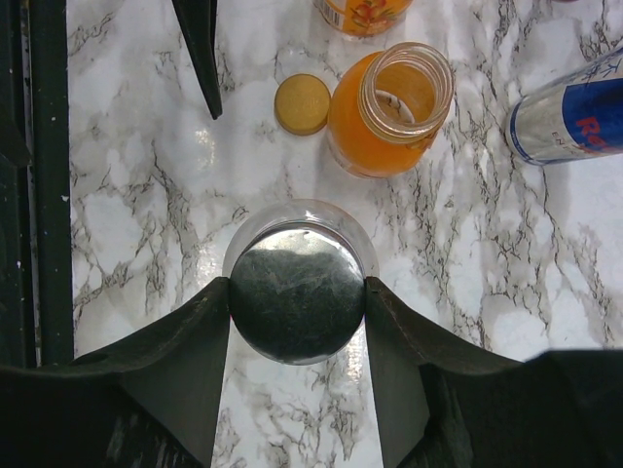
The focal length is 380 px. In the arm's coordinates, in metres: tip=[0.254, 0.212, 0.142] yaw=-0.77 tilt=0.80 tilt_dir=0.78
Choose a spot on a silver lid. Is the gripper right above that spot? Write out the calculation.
Silver lid: pixel (297, 317)
Where the gripper would land: (298, 286)
Gap right in the image ≈ -0.001 m
Gap up in the image ≈ -0.009 m
Image right, in the arm's axes = (cos(yaw), sin(yaw)) = (cos(-0.77), sin(-0.77)) = (0.718, -0.696)
Image up, in the arm's axes = (-sin(yaw), cos(yaw)) = (0.696, 0.718)
Move = gap right × image right + gap up × image up = -0.001 × (0.718, -0.696) + (-0.009) × (0.696, 0.718) = (-0.007, -0.006) m
Goal = tip + move = (0.254, 0.212) + (-0.007, -0.006) = (0.247, 0.206) m
Distance to move = √((-0.007)² + (-0.006)²) = 0.009 m
Lined up (within 0.02 m)? 0.009 < 0.02, so yes
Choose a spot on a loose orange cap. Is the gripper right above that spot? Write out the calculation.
Loose orange cap: pixel (303, 103)
Where the gripper would land: (298, 286)
Gap right in the image ≈ 0.002 m
Gap up in the image ≈ 0.102 m
Image right, in the arm's axes = (cos(yaw), sin(yaw)) = (cos(-0.77), sin(-0.77)) = (0.718, -0.696)
Image up, in the arm's axes = (-sin(yaw), cos(yaw)) = (0.696, 0.718)
Move = gap right × image right + gap up × image up = 0.002 × (0.718, -0.696) + 0.102 × (0.696, 0.718) = (0.072, 0.072) m
Goal = tip + move = (0.254, 0.212) + (0.072, 0.072) = (0.326, 0.284) m
Distance to move = √(0.072² + 0.072²) = 0.102 m
Lined up (within 0.02 m)? 0.102 ≥ 0.02, so no
